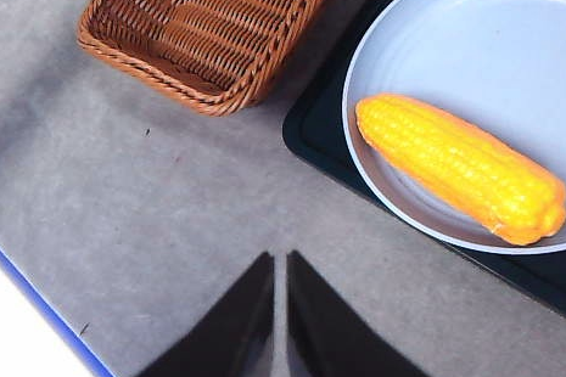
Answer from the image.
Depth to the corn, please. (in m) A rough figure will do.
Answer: 0.29 m.
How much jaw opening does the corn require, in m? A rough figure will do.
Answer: 0.04 m.
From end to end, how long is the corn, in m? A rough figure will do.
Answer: 0.13 m.
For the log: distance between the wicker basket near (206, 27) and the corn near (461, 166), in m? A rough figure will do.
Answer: 0.26 m.
